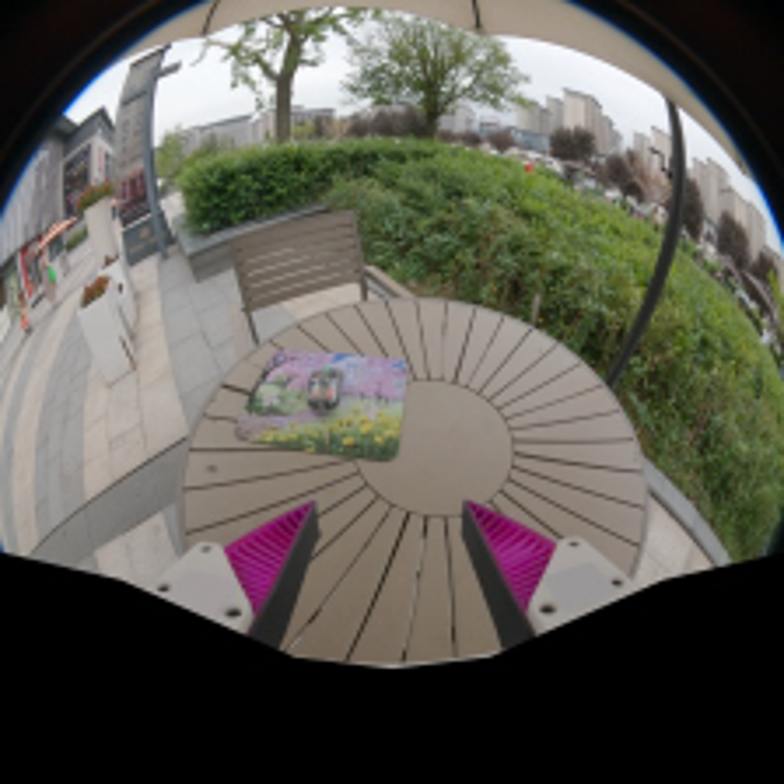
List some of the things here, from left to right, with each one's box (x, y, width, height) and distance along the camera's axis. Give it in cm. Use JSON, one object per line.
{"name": "green hedge", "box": [178, 140, 263, 94], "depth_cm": 236.9}
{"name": "brown slatted chair", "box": [231, 210, 137, 133], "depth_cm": 102.7}
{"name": "colorful floral placemat", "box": [234, 350, 172, 112], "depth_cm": 48.6}

